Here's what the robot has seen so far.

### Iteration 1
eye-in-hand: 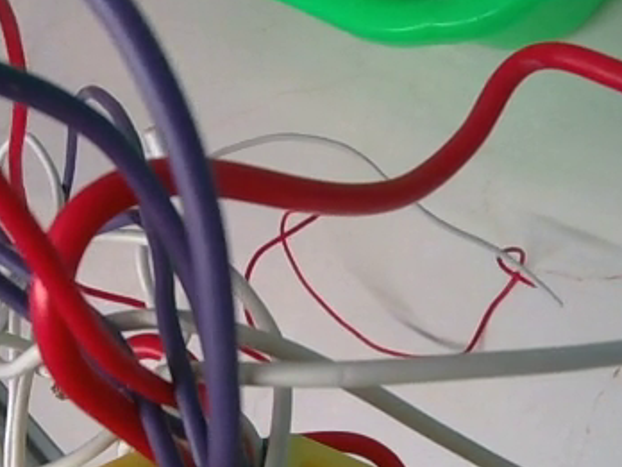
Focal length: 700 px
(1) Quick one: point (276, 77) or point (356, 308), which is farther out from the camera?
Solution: point (276, 77)
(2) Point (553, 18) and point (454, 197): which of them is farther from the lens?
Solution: point (454, 197)
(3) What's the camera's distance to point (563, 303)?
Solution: ~27.9 cm
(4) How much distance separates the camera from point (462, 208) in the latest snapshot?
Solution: ~30.9 cm

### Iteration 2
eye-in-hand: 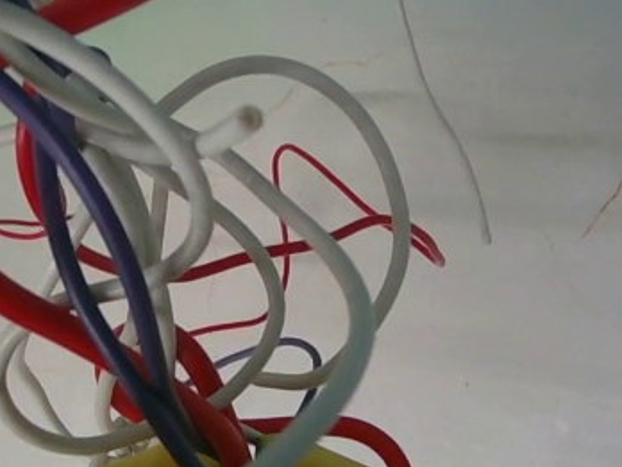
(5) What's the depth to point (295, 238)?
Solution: ~24.4 cm
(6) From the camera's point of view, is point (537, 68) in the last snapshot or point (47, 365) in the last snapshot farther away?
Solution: point (47, 365) in the last snapshot

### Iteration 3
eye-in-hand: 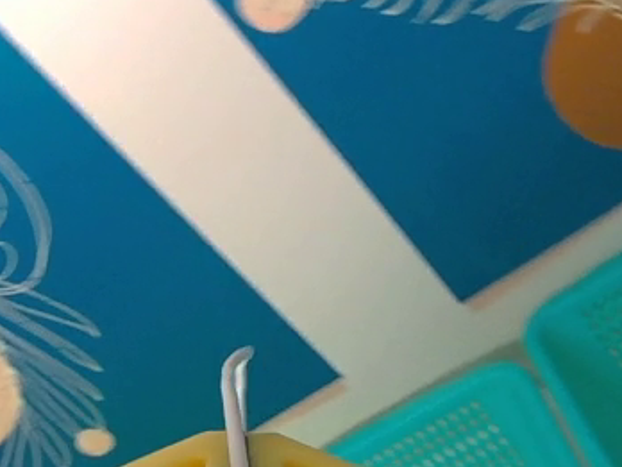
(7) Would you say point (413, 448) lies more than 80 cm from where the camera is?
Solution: no
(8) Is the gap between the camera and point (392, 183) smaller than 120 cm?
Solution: yes

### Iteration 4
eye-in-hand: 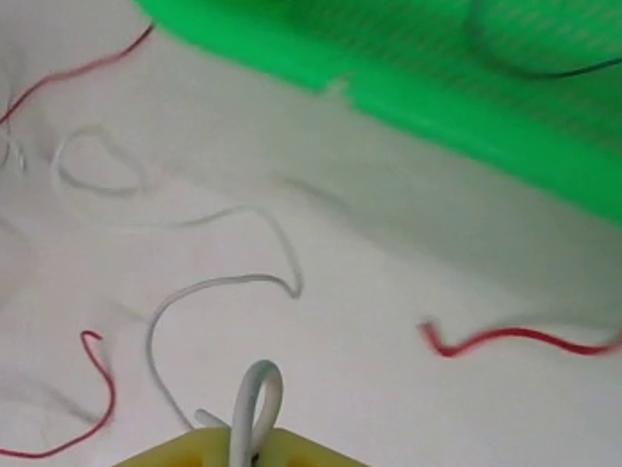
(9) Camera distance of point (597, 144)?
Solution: ~27.1 cm
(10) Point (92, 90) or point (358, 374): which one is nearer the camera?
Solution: point (358, 374)
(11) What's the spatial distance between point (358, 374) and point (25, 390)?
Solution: ~14.8 cm
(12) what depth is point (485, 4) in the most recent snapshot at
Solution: ~29.1 cm
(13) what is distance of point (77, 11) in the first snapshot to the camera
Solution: ~50.7 cm
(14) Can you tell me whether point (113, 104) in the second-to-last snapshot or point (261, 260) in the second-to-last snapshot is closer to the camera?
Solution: point (113, 104) in the second-to-last snapshot
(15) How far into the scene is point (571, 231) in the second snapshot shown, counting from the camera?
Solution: ~21.5 cm
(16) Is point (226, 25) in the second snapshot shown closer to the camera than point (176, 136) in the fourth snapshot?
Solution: yes
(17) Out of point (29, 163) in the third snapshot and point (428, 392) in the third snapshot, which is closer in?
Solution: point (29, 163) in the third snapshot
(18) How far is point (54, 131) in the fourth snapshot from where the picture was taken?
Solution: ~32.8 cm
